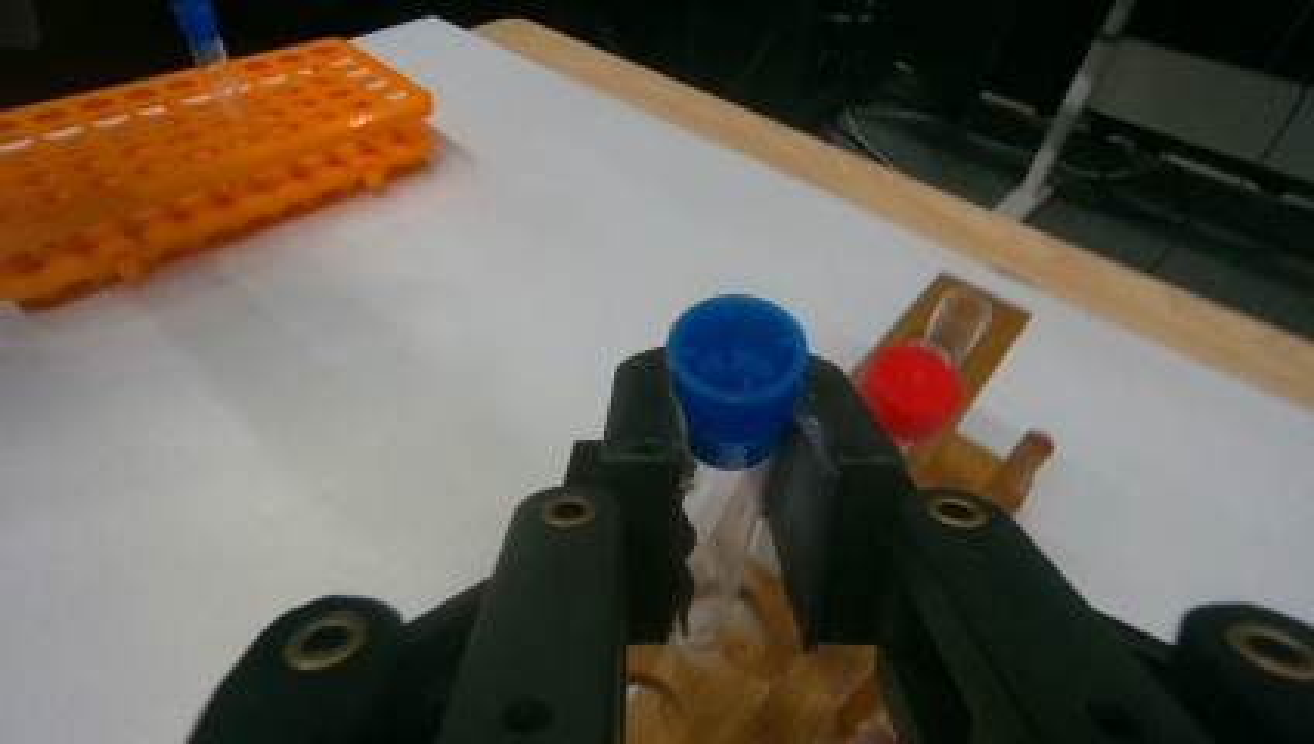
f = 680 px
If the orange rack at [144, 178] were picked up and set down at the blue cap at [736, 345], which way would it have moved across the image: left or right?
Right
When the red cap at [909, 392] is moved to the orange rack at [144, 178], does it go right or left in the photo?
Left
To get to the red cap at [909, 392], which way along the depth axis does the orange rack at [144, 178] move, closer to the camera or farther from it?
Closer
